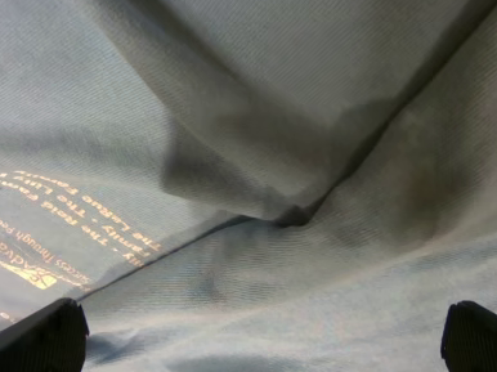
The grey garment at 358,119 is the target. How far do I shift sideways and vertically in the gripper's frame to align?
2.6 centimetres to the right, then 3.6 centimetres up
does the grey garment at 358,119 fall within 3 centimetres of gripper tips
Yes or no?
no
